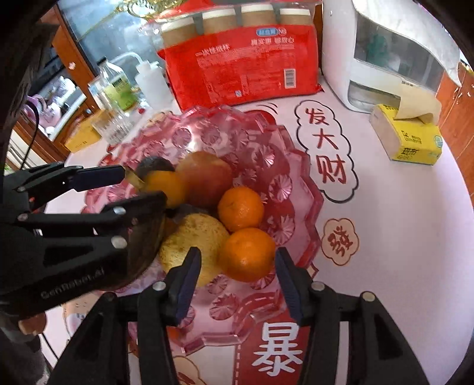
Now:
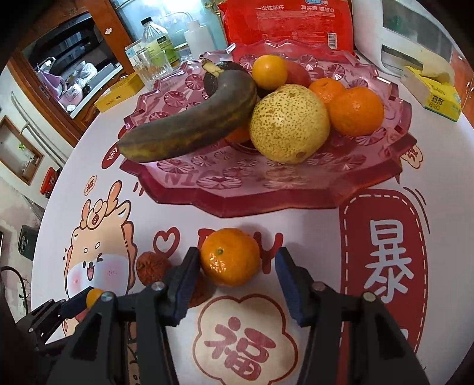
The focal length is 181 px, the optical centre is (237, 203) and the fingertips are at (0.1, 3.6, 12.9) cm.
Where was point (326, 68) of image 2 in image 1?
[257, 149]
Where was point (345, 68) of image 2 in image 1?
[275, 152]
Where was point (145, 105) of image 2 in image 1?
[92, 200]
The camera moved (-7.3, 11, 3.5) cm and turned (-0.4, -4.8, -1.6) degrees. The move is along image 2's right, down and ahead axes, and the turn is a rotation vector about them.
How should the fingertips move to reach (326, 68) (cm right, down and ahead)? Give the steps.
In image 1: (257, 149)
Lens distortion: too large to triangulate
Depth: about 16.1 cm
Right of the camera: about 11.3 cm
Down from the camera: about -17.3 cm
Offset = (right, down, depth) - fingertips = (11.3, -17.3, 16.1) - (0.1, 3.6, 12.9) = (11.2, -20.9, 3.2) cm
Between the fingers? no
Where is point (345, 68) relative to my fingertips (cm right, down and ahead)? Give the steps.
In image 1: (275, 152)
Lens distortion: too large to triangulate
Depth: about 14.2 cm
Right of the camera: about 13.0 cm
Down from the camera: about -16.3 cm
Offset = (right, down, depth) - fingertips = (13.0, -16.3, 14.2) - (0.1, 3.6, 12.9) = (12.9, -19.9, 1.3) cm
Between the fingers? no
